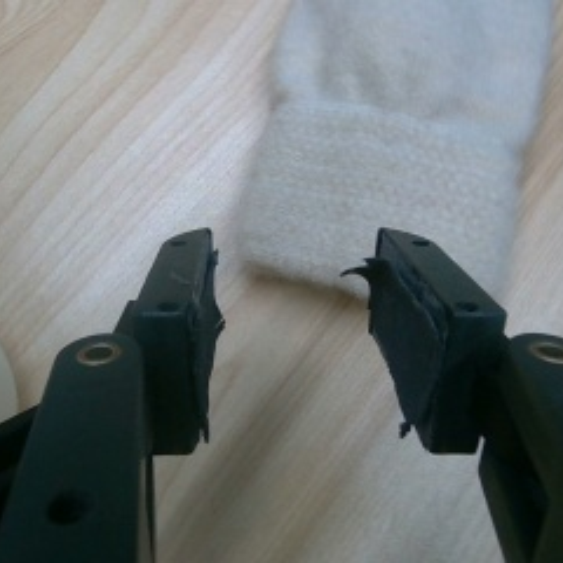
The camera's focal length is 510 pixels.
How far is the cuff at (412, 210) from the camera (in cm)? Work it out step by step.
Physical span ≈ 8.0 cm
Endpoints: (251, 180), (512, 229)
Apparent span = sqrt((512 - 251)^2 + (229 - 180)^2) = 266 px
Distance = focal length * physical span / apparent span = 510 * 8.0 / 266 = 15.3 cm
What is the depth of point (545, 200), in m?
0.16
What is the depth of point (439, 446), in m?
0.08
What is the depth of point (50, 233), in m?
0.16
